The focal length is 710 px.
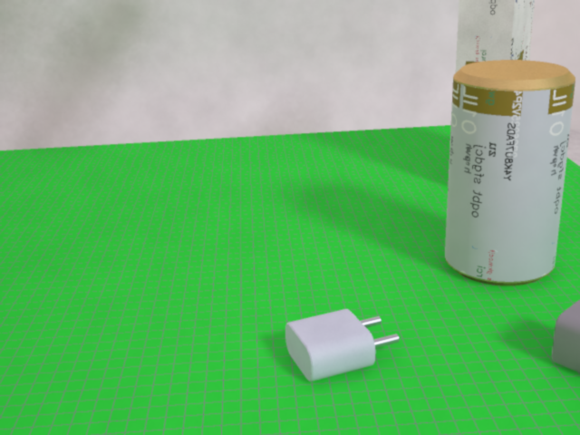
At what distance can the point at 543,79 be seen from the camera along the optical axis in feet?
1.23

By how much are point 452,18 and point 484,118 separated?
531mm

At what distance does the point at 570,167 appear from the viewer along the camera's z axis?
611mm

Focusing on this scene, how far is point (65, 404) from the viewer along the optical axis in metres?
0.33

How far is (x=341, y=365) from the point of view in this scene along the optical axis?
1.113ft

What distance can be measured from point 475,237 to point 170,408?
199mm

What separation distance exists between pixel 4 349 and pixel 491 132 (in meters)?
0.29

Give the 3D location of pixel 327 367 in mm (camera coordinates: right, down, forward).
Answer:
(18, 71, 337)

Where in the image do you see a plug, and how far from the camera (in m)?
(333, 343), 0.339 m

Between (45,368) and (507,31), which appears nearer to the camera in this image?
(45,368)

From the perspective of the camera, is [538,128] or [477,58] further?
[477,58]

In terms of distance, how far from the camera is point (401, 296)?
415mm

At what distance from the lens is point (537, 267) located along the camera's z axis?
41.6 centimetres

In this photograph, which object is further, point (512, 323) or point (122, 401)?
point (512, 323)

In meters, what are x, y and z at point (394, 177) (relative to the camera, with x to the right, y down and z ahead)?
(0.089, -0.034, 0.606)

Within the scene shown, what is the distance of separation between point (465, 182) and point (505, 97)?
0.06 m

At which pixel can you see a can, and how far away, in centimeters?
(507, 169), 39.1 centimeters

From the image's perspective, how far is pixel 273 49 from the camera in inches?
34.42

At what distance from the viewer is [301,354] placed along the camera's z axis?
13.59 inches
